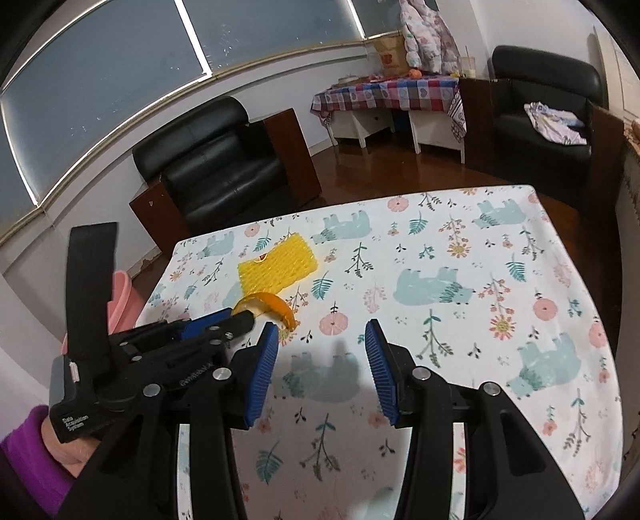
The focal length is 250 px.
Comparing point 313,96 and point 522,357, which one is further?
point 313,96

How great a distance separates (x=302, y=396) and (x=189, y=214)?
3.563 ft

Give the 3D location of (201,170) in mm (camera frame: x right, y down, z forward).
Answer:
(-726, -565, 1288)

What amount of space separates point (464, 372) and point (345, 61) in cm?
254.8

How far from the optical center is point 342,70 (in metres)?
1.769

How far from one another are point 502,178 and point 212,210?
1.496 m

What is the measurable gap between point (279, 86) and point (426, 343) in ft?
6.817

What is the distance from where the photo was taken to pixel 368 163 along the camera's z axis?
1604 mm

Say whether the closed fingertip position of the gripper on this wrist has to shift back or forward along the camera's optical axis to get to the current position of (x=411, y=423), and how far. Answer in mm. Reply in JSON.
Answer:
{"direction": "back", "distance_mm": 66}

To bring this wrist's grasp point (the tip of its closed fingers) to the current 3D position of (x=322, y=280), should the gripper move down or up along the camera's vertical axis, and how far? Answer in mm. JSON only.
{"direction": "up", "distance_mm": 21}

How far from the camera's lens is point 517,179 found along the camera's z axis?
91.5cm

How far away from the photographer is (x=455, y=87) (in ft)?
2.976

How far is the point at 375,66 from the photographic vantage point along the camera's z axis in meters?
1.472

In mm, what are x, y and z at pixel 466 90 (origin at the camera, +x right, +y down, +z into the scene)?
(730, -872, 847)

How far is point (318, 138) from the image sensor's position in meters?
2.016

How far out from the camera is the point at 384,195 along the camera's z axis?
4.070 feet

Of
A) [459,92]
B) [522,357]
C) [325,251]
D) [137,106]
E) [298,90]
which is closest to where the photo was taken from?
[522,357]

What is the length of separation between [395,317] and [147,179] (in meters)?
1.620

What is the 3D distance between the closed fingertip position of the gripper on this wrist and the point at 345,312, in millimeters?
66

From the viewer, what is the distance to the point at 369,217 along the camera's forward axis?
26.3 centimetres

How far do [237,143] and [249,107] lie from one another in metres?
0.453

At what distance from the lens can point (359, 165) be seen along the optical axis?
1602mm

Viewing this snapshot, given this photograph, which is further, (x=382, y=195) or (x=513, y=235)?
(x=382, y=195)

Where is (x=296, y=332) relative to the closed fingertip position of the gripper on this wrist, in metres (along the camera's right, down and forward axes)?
(-0.021, 0.019, 0.065)

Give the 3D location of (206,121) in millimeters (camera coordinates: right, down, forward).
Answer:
(-740, -920, 1274)

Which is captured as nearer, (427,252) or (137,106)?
(427,252)

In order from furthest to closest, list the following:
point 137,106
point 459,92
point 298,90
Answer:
1. point 298,90
2. point 137,106
3. point 459,92
